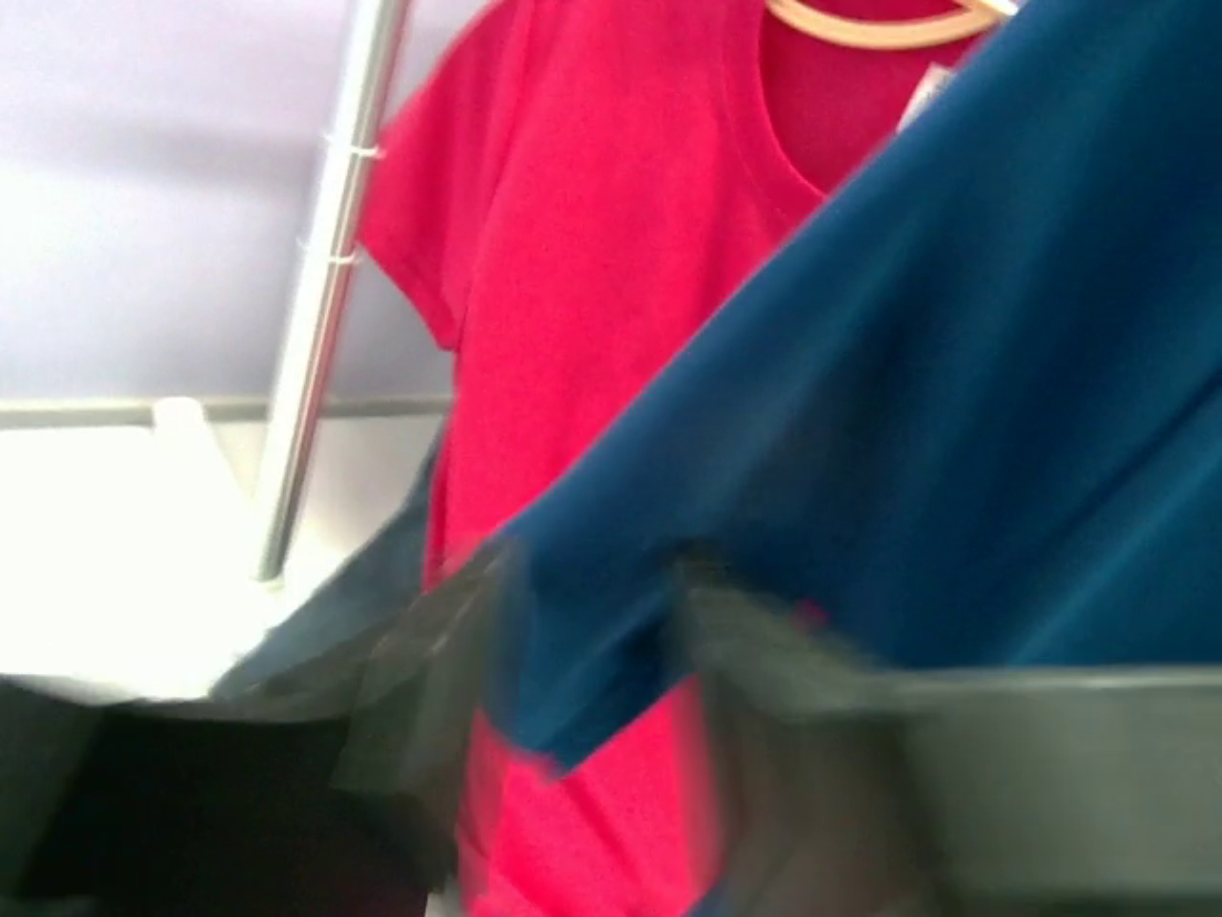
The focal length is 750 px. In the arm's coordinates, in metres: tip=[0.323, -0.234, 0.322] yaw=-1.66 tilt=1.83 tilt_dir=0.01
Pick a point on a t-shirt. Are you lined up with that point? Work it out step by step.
T-shirt: pixel (944, 430)
Going straight down, the gripper lands at: (587, 550)
Offset right in the image ≈ 0.057 m
Offset up in the image ≈ 0.008 m
Image right, in the arm's axes = (cos(yaw), sin(yaw)) = (cos(-1.66), sin(-1.66)) = (-0.089, -0.996)
Image up, in the arm's axes = (-sin(yaw), cos(yaw)) = (0.996, -0.089)
Move = offset right × image right + offset up × image up = 0.057 × (-0.089, -0.996) + 0.008 × (0.996, -0.089) = (0.003, -0.057) m
Target = tip + move = (0.323, -0.234) + (0.003, -0.057) = (0.326, -0.291) m
Distance to move = √(0.003² + (-0.057)²) = 0.057 m
Lined up (within 0.02 m)? 0.057 ≥ 0.02, so no
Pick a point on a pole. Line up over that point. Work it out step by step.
Pole: pixel (350, 161)
Going straight down, the gripper lands at: (587, 550)
Offset right in the image ≈ -0.101 m
Offset up in the image ≈ 0.190 m
Image right, in the arm's axes = (cos(yaw), sin(yaw)) = (cos(-1.66), sin(-1.66)) = (-0.089, -0.996)
Image up, in the arm's axes = (-sin(yaw), cos(yaw)) = (0.996, -0.089)
Move = offset right × image right + offset up × image up = -0.101 × (-0.089, -0.996) + 0.190 × (0.996, -0.089) = (0.198, 0.084) m
Target = tip + move = (0.323, -0.234) + (0.198, 0.084) = (0.521, -0.150) m
Distance to move = √(0.198² + 0.084²) = 0.215 m
Already lined up (within 0.02 m)? 0.215 ≥ 0.02, so no
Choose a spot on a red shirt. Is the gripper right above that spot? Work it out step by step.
Red shirt: pixel (600, 161)
Going straight down, the gripper lands at: (587, 550)
Offset right in the image ≈ -0.005 m
Offset up in the image ≈ 0.289 m
Image right, in the arm's axes = (cos(yaw), sin(yaw)) = (cos(-1.66), sin(-1.66)) = (-0.089, -0.996)
Image up, in the arm's axes = (-sin(yaw), cos(yaw)) = (0.996, -0.089)
Move = offset right × image right + offset up × image up = -0.005 × (-0.089, -0.996) + 0.289 × (0.996, -0.089) = (0.288, -0.021) m
Target = tip + move = (0.323, -0.234) + (0.288, -0.021) = (0.611, -0.255) m
Distance to move = √(0.288² + (-0.021)²) = 0.289 m
Lined up (within 0.02 m)? 0.289 ≥ 0.02, so no
